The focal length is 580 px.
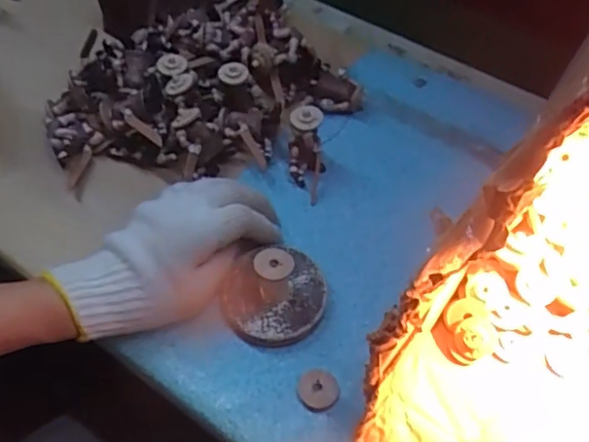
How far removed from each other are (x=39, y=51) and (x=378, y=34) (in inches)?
14.48

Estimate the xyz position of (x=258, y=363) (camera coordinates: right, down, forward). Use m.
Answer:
(-0.026, 0.103, 0.417)

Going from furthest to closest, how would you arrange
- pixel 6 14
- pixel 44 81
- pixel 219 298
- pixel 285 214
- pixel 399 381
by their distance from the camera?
pixel 6 14
pixel 44 81
pixel 285 214
pixel 219 298
pixel 399 381

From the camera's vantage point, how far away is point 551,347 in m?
0.406

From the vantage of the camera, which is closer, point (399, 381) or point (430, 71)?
point (399, 381)

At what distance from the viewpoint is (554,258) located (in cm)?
41.6

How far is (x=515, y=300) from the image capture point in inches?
15.91

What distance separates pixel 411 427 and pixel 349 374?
0.057 meters

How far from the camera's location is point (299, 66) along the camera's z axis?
0.559 m

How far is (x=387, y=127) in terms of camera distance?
1.812 feet

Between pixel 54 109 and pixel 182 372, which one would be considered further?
pixel 54 109

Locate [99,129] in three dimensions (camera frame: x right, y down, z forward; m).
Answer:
(-0.173, -0.081, 0.513)

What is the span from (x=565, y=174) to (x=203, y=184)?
271 mm

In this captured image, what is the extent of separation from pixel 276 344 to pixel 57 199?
235mm

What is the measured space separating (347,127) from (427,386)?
0.864 ft

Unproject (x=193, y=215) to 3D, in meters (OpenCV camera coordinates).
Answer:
(-0.074, -0.004, 0.423)

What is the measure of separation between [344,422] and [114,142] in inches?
12.22

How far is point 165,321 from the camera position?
1.365 ft

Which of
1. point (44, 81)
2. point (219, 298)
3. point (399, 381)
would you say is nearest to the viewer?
point (399, 381)

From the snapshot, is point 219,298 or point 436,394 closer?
point 436,394

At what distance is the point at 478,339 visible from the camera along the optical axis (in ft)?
1.280

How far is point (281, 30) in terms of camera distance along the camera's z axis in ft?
1.842

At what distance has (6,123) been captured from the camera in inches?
21.42
